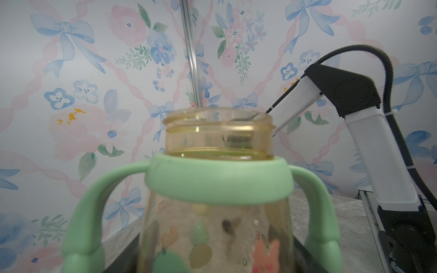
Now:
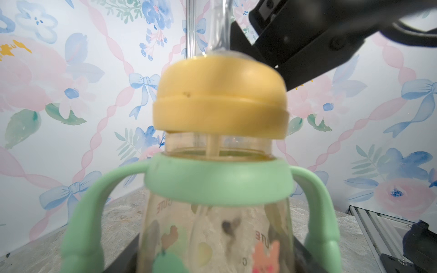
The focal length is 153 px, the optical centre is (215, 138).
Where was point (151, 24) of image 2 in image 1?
[159, 63]
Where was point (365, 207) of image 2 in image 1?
[373, 190]
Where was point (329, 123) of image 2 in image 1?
[325, 117]
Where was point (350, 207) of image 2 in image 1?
[359, 191]
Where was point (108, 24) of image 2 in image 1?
[128, 75]
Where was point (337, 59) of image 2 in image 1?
moved
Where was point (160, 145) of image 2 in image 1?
hidden
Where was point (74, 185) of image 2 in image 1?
[123, 200]
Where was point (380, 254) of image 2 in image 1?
[379, 231]
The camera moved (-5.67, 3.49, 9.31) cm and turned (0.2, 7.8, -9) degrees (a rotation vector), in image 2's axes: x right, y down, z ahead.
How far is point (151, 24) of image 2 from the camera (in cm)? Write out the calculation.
Match in image 1: (159, 63)
Lens distortion: small, but non-square pixels can throw off triangulation
Depth by eye ≈ 57.5 cm
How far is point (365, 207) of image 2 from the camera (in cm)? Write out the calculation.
Match in image 1: (373, 190)
Lens distortion: small
Without the rotation = (373, 190) rotated by (-0.2, -7.8, 9) degrees = (327, 205)
Parallax in x = 327 - 365 = -38 px
Pixels from centre = 327 - 215 = 112 px
Depth = (focal length * move right - pixels from centre * move ahead) / parallax = (153 * (-5.67) - 112 * 9.31) / (-38) = (-867.51 - 1042.72) / (-38) = -1910.23 / (-38) = 50.3 cm
